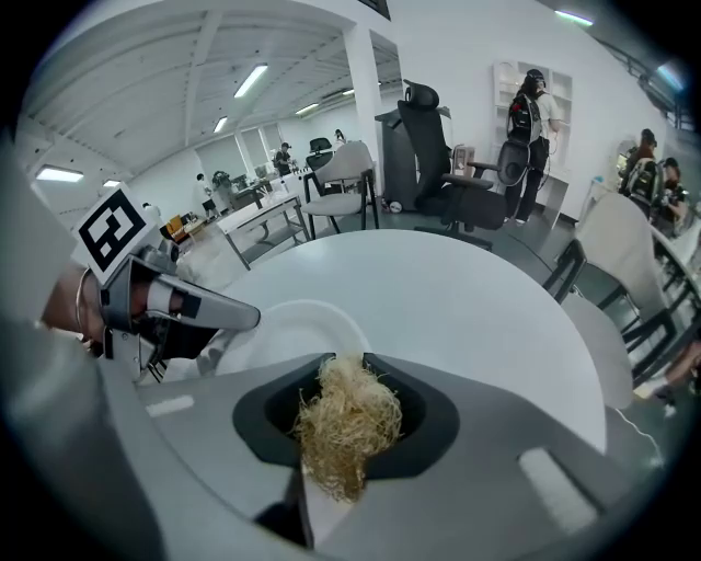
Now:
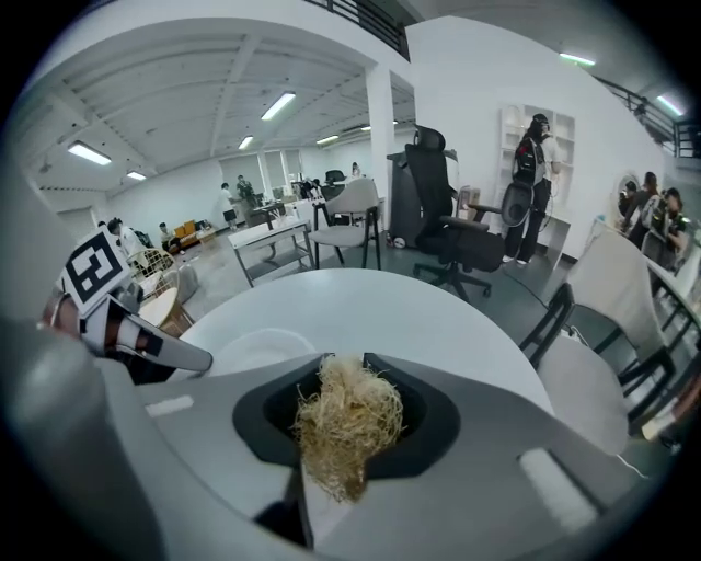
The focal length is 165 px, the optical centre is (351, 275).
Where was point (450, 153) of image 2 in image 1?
[444, 111]
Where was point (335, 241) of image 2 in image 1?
[330, 211]
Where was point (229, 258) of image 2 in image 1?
[222, 245]
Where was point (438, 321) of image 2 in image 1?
[475, 276]
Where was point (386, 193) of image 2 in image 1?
[377, 156]
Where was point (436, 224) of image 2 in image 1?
[436, 183]
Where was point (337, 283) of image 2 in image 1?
[352, 246]
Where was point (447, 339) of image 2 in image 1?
[489, 293]
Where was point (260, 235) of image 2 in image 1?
[249, 215]
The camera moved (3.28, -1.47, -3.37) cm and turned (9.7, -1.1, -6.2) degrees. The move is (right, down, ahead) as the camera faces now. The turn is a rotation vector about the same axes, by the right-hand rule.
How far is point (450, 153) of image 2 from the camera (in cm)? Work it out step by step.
Same point in image 1: (444, 111)
Lens distortion: too large to triangulate
Depth by eye: about 114.7 cm
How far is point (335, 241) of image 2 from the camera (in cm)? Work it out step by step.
Same point in image 1: (330, 211)
Lens distortion: small
Corrected for the turn = (330, 211) rotated by (-9.7, 1.1, 6.2) degrees = (339, 240)
Disparity in x = 339 - 335 = 4 px, too small to triangulate
Depth by eye: about 104.3 cm
